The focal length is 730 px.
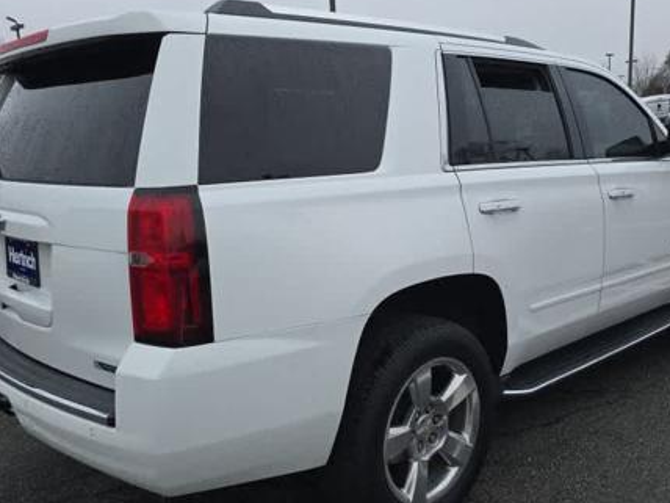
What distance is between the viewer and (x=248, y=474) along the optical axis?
7.46 ft

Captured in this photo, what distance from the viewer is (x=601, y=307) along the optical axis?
3599 mm

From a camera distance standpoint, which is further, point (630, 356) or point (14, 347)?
point (630, 356)

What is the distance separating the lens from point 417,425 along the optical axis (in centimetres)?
267

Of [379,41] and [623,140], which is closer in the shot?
[379,41]

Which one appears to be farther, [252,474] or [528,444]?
[528,444]

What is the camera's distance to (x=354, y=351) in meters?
2.39

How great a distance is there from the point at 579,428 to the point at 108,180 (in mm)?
2639

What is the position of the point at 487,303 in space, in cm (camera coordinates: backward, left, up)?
(-302, -64, -22)

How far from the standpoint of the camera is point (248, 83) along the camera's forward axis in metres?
2.28

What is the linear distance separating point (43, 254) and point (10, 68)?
926mm

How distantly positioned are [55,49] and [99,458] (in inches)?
54.4

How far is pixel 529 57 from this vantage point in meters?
3.39

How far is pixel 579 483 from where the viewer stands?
10.2ft

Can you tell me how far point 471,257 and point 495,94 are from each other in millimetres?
809

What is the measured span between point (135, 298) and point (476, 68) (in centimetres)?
176

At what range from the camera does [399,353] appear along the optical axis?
100 inches

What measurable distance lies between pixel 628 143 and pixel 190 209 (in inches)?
108

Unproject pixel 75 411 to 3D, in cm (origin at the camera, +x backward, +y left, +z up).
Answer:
(-226, 80, -49)

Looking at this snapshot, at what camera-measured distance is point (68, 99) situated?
101 inches

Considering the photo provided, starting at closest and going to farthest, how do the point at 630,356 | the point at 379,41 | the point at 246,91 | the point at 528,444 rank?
the point at 246,91 < the point at 379,41 < the point at 528,444 < the point at 630,356

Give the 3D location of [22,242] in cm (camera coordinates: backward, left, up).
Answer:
(-258, 110, 3)

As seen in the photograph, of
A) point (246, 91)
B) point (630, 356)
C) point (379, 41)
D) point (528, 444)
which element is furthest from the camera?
point (630, 356)
